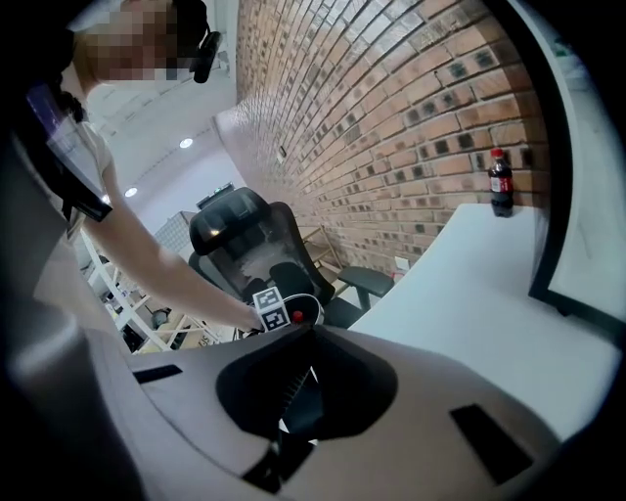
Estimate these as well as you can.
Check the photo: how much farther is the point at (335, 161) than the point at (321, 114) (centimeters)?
16.3

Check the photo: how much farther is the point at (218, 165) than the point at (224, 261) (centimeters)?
301.1

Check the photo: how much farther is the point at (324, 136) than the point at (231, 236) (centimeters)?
9.1

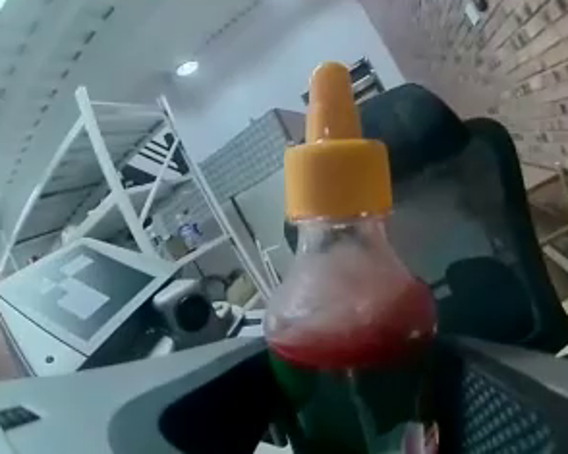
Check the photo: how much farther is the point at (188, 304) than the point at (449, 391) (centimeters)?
5.7

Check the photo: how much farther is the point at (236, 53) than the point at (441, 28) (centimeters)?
326.5

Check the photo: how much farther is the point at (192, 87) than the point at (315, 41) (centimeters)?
98.0

